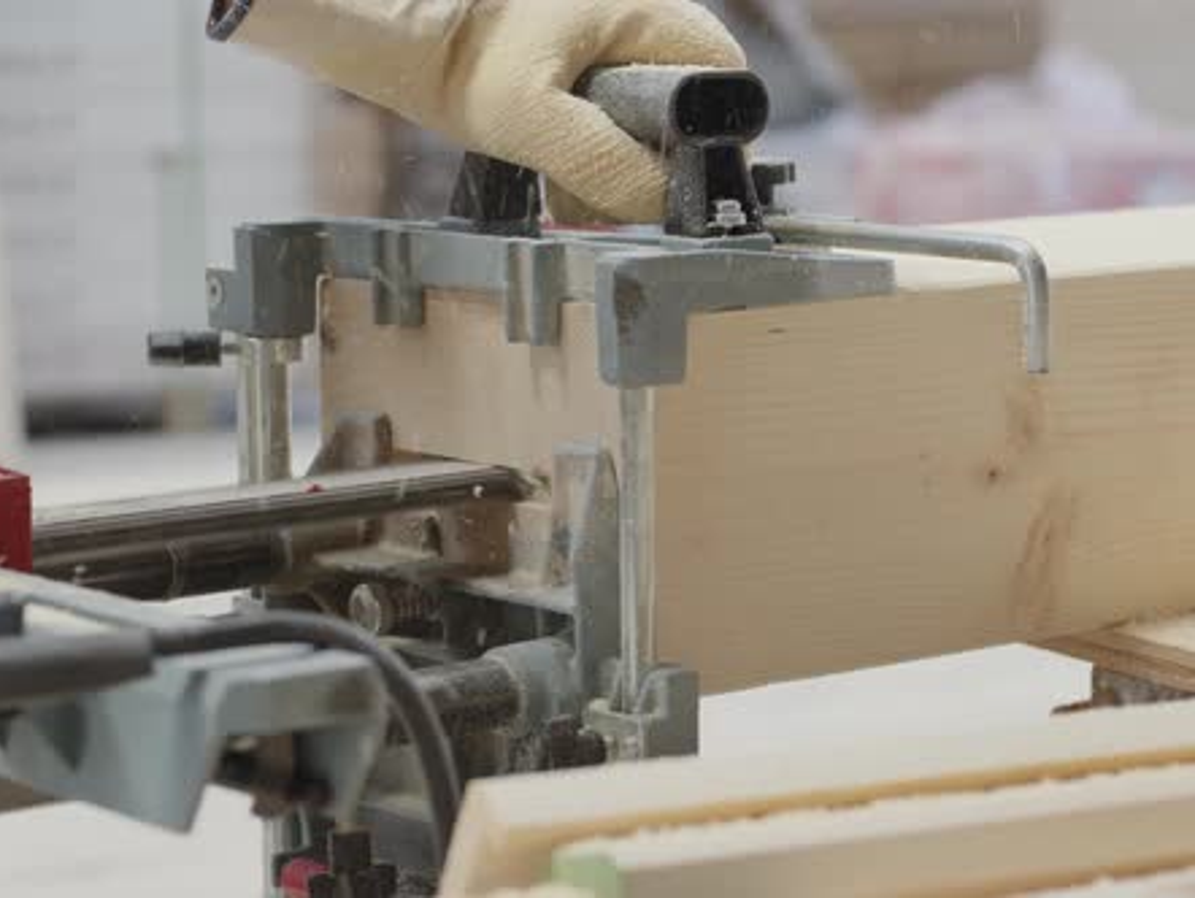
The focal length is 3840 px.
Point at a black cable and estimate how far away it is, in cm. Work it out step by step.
Position in the image: (385, 666)
Opposite edges: (209, 620), (460, 785)
Apparent size = sqrt((460 - 209)^2 + (785 - 620)^2) = 300 px
True size: about 11.4 cm
Depth = focal length * true size / apparent size = 3840 * 11.4 / 300 = 145.9 cm
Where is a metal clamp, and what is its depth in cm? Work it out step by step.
Position in the image: (947, 252)
Opposite edges: (769, 217), (1050, 301)
Apparent size = sqrt((1050 - 769)^2 + (301 - 217)^2) = 293 px
True size: about 14.5 cm
Depth = focal length * true size / apparent size = 3840 * 14.5 / 293 = 190.0 cm
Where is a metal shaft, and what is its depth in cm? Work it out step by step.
Position in the image: (260, 507)
Opposite edges: (33, 539), (515, 474)
Apparent size = sqrt((515 - 33)^2 + (539 - 474)^2) = 486 px
True size: about 24.0 cm
Depth = focal length * true size / apparent size = 3840 * 24.0 / 486 = 189.6 cm
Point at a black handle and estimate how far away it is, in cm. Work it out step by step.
Position in the image: (661, 123)
Opposite edges: (452, 198), (766, 123)
Apparent size = sqrt((766 - 452)^2 + (198 - 123)^2) = 323 px
True size: about 16.4 cm
Depth = focal length * true size / apparent size = 3840 * 16.4 / 323 = 195.0 cm
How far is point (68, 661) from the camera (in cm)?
138.9
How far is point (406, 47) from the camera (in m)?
1.986
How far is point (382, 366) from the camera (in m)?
2.064
